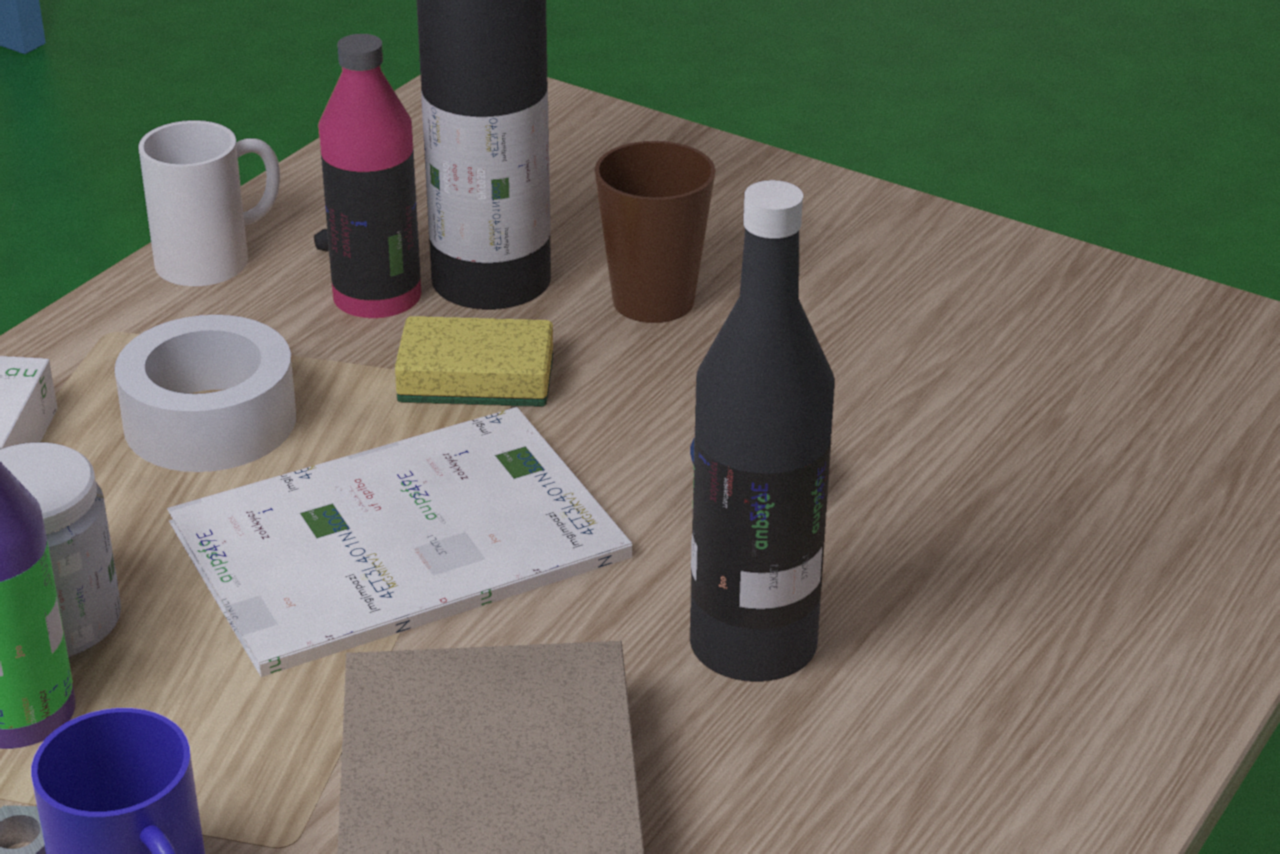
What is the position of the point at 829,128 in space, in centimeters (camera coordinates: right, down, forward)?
(25.9, -40.9, 318.0)

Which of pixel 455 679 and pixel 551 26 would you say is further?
pixel 551 26

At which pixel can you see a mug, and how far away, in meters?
(200, 200), 1.655 meters

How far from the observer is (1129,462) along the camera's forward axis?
152.3cm

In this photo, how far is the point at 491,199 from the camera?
1.618 meters

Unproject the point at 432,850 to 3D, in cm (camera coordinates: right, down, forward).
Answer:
(-10.5, 21.4, 117.3)

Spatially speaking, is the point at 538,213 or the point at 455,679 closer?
the point at 455,679

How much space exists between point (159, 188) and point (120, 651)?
420 millimetres

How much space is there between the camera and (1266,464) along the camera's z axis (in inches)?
59.94

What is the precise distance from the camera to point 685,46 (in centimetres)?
338.3

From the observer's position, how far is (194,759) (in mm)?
1288

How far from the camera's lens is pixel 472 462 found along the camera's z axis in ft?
4.916

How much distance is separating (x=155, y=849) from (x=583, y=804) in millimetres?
220

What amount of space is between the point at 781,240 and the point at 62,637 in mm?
457

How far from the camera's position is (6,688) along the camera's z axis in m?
1.268

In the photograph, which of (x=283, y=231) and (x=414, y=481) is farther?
(x=283, y=231)

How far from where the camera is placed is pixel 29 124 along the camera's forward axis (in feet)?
10.414

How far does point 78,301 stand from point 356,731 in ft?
1.839
